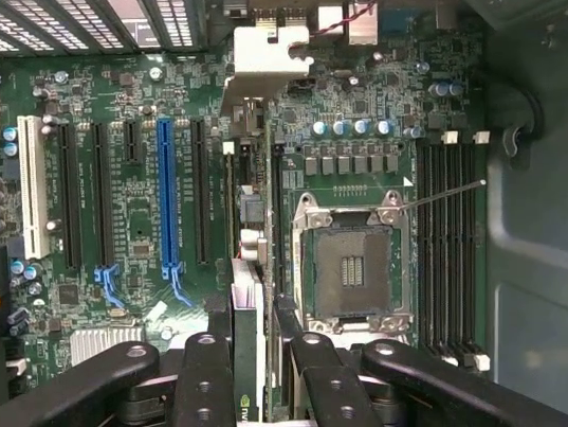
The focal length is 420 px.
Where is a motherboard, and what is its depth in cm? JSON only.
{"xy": [130, 200], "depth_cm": 26.3}
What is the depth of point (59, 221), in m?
0.258
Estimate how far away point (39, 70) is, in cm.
25.9
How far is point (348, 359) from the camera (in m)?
0.104
